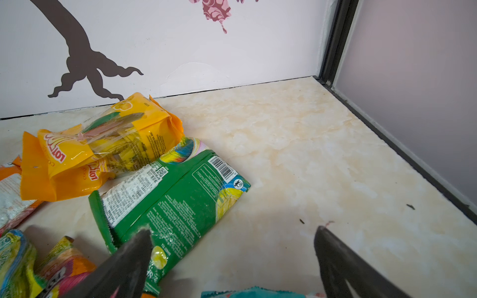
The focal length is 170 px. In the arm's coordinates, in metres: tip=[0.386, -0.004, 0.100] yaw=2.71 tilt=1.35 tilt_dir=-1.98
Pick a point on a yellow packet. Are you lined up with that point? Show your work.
Yellow packet: pixel (77, 157)
Spot straight below the gripper: (239, 281)
Offset right in the image ≈ -0.167 m
Offset up in the image ≈ 0.090 m
Image right, in the arm's axes = (cos(yaw), sin(yaw)) = (cos(2.71), sin(2.71)) = (-0.908, 0.418)
Image up, in the arm's axes = (-sin(yaw), cos(yaw)) = (-0.418, -0.908)
Move = offset right · image right + offset up · image up = -0.167 · (-0.908, 0.418) + 0.090 · (-0.418, -0.908) = (0.114, -0.152) m
Target = tip + move = (0.386, -0.004) + (0.114, -0.152) = (0.500, -0.156) m
Distance to move = √(0.114² + (-0.152)²) = 0.190 m
Lined up (within 0.02 m)? 0.190 ≥ 0.02, so no
